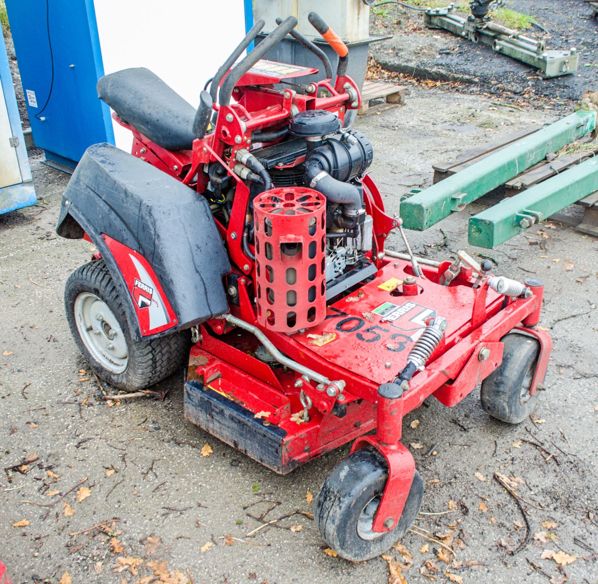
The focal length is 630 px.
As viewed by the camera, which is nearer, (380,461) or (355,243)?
(380,461)

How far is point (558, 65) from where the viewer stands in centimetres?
891

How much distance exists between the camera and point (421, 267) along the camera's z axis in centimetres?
358

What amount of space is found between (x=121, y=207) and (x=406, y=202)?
6.79 ft

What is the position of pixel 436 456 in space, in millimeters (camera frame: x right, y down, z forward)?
(678, 812, 3086)

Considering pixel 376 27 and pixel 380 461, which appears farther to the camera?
pixel 376 27

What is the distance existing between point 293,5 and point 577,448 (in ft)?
20.2

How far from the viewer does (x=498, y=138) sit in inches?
263

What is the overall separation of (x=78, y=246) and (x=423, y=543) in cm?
378

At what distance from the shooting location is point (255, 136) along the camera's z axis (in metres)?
2.87

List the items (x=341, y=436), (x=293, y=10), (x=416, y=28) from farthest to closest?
(x=416, y=28)
(x=293, y=10)
(x=341, y=436)

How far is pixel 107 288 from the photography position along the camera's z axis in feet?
10.5

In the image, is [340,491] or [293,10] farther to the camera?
[293,10]

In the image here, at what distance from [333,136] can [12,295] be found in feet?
9.36

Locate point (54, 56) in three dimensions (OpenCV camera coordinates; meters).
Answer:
(-2.40, -2.31, 6.13)

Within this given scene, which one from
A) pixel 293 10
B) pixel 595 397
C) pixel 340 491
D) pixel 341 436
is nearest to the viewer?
pixel 340 491

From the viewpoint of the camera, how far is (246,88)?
318cm

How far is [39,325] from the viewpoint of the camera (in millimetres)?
4148

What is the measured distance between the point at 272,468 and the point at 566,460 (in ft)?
4.75

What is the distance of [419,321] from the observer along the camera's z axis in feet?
9.58

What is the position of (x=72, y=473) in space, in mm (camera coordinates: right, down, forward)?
(-1087, 870, 2998)

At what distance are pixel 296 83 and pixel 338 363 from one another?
5.49ft

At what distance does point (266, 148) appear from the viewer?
2932 millimetres
